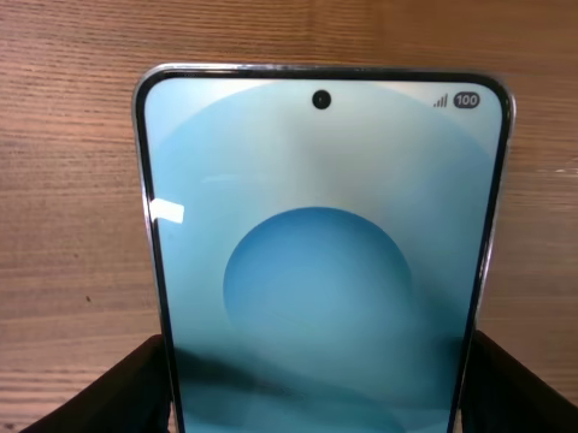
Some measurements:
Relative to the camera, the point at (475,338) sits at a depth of 8.3 centimetres.
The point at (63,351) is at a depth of 21.5 centimetres.
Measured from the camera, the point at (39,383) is 21.6 centimetres away.
